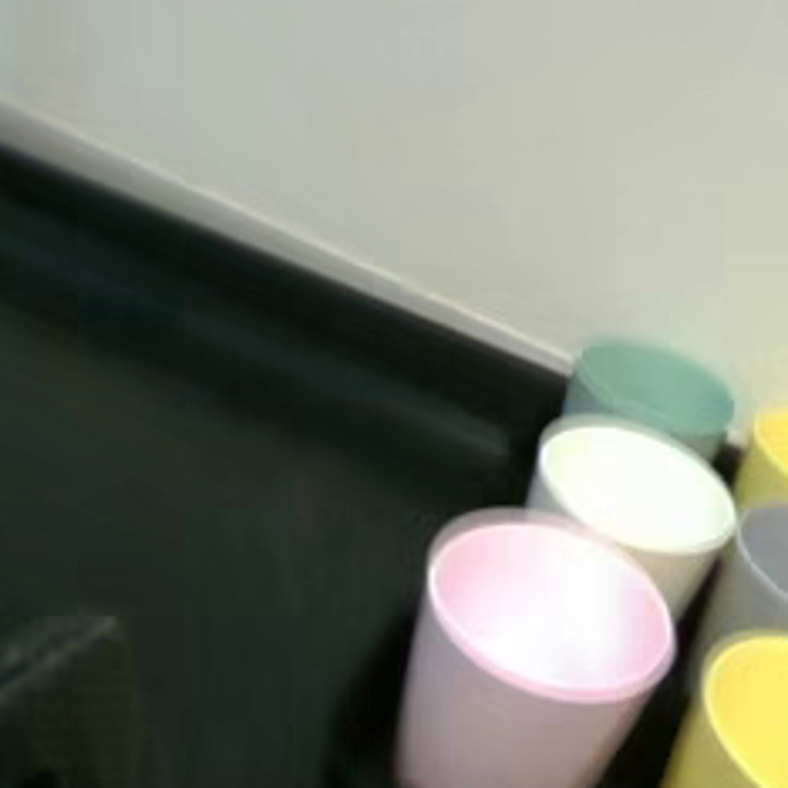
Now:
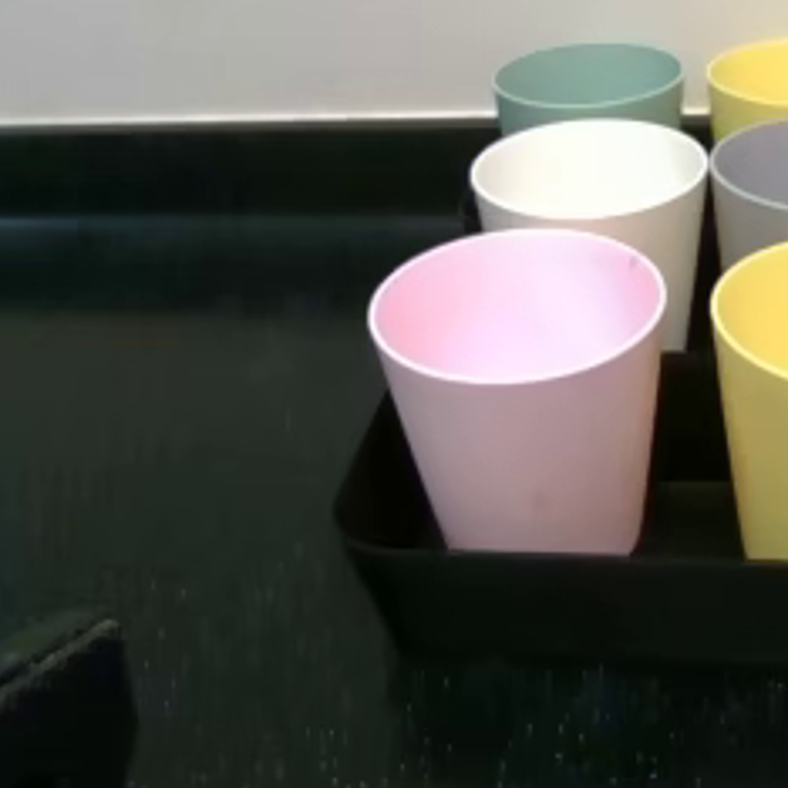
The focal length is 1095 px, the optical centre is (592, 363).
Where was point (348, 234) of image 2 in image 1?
[394, 399]
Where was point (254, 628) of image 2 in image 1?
[205, 777]
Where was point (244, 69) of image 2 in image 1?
[367, 242]
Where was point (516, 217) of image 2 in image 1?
[565, 516]
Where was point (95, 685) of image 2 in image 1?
on the gripper
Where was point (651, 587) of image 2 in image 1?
out of view
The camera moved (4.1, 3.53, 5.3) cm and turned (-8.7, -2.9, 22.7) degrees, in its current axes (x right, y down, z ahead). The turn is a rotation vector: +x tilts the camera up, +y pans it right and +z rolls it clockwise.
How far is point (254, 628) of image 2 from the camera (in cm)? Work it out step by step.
Same point in image 1: (205, 777)
Lens distortion: small
Corrected for the turn = (205, 777) rotated by (8.7, 2.9, -22.7) degrees = (428, 693)
Parallax in x = 428 − 254 = 174 px
Pixels from centre = 428 − 592 = -164 px
Depth = (focal length × move right − pixels from centre × move ahead) ÷ parallax = (1095 × 4.1 − (-164) × 5.3) ÷ 174 = (4489.5 − (-869.2)) ÷ 174 = 5358.7 ÷ 174 = 30.8 cm
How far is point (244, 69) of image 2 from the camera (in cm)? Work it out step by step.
Same point in image 1: (367, 242)
Lens distortion: small
Corrected for the turn = (367, 242) rotated by (8.7, 2.9, -22.7) degrees = (356, 164)
Parallax in x = 356 − 244 = 112 px
Pixels from centre = 356 − 592 = -236 px
Depth = (focal length × move right − pixels from centre × move ahead) ÷ parallax = (1095 × 4.1 − (-236) × 5.3) ÷ 112 = (4489.5 − (-1250.8)) ÷ 112 = 5740.3 ÷ 112 = 51.3 cm
